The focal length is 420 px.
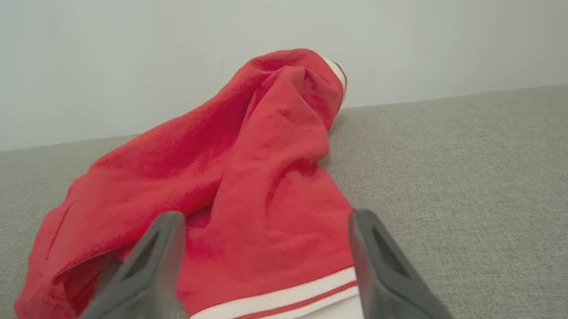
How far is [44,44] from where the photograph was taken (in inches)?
25.73

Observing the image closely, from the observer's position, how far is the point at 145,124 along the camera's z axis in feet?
2.272

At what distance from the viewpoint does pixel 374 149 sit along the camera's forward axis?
1.187 ft

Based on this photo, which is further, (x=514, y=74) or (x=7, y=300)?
(x=514, y=74)

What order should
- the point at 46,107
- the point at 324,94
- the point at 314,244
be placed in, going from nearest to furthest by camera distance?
the point at 314,244
the point at 324,94
the point at 46,107

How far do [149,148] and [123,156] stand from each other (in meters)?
0.018

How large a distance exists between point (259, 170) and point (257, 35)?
40.7 centimetres

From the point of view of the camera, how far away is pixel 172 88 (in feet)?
2.187

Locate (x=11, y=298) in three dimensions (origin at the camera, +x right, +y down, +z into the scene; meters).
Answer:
(-0.177, 0.090, 0.258)

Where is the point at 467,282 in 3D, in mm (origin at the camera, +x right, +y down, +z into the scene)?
(100, 66, 219)

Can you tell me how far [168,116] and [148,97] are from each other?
41mm

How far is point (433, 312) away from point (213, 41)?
60.5 cm

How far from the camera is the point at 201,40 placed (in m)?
0.633

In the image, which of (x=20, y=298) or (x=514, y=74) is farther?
(x=514, y=74)

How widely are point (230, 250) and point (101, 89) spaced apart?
21.41 inches

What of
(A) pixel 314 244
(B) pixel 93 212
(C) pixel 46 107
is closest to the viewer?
(A) pixel 314 244

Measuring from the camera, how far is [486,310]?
0.202m

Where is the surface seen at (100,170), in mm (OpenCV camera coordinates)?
(-124, 8, 281)

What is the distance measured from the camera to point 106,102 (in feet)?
2.248

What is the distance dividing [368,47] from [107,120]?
1.411ft

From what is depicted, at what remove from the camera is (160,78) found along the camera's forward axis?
0.662 metres

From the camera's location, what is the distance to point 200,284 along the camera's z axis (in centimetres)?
21.7

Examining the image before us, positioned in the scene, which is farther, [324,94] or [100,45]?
[100,45]
